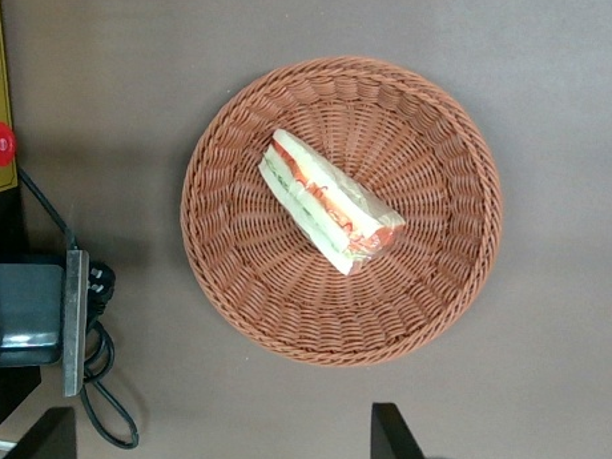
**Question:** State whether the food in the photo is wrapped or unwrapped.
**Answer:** wrapped in clear plastic

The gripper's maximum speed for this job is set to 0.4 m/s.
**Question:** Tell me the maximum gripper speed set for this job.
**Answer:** The maximum gripper speed is 0.4 m/s.

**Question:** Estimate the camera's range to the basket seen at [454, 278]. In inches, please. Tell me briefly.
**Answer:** The camera is 19.6 inches from the basket seen at [454, 278].

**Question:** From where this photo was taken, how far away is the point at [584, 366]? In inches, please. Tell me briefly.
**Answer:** Looks like 22.2 inches.

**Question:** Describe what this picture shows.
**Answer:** A wrapped sandwich lies in a round brown wicker basket on a plain grey surface, with a black cable and some equipment at the left edge.

